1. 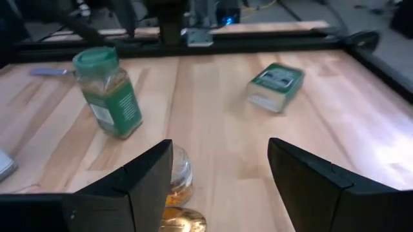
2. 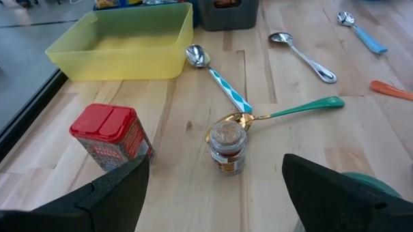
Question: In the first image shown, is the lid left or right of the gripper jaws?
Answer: left

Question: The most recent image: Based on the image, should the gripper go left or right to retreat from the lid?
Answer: right

